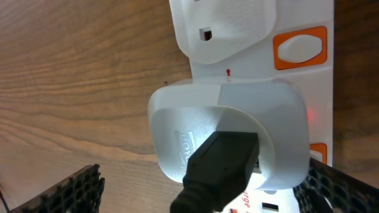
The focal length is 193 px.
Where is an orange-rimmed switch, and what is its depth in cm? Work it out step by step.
Position in the image: (299, 48)
Endpoints: (274, 51), (326, 44)
Apparent span = sqrt((326 - 274)**2 + (51 - 44)**2) = 52 px
Physical span ~ 2.1 cm
Depth = focal length * physical span / apparent span = 193 * 2.1 / 52 = 7.8 cm
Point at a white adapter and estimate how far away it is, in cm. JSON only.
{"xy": [190, 127], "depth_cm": 7.6}
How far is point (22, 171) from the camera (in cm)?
34.0
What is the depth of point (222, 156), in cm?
5.3
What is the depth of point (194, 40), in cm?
9.5
